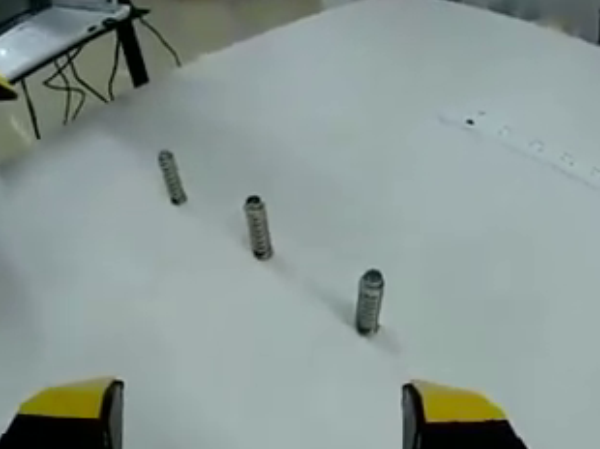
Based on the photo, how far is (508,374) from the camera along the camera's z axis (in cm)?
24.0

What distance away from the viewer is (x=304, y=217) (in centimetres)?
36.7

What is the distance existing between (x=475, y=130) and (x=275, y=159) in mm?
243

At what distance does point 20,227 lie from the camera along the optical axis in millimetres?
386

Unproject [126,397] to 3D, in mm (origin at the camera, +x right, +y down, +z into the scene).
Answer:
(-116, 121, 246)

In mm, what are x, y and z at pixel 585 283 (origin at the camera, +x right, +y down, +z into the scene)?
(243, 51, 283)

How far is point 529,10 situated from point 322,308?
1160mm

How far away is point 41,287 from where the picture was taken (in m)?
0.320

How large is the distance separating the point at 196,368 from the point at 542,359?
244 millimetres

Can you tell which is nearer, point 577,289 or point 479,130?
point 577,289

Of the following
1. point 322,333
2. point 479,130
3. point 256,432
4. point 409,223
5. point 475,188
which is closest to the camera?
point 256,432

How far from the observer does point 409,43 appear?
68.2 centimetres

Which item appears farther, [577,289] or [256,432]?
[577,289]

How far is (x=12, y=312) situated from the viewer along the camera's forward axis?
29.9 cm

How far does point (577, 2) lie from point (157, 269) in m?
1.303

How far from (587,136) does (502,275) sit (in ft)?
0.992

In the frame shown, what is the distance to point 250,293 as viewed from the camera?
0.309 m

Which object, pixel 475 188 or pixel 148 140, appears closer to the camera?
pixel 475 188

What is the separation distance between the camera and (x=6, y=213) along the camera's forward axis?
408 millimetres

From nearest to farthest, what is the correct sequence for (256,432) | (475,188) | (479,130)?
1. (256,432)
2. (475,188)
3. (479,130)

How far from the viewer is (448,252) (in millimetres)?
324

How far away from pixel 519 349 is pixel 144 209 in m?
0.358

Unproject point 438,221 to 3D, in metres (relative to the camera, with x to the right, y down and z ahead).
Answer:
(0.123, -0.002, 0.350)
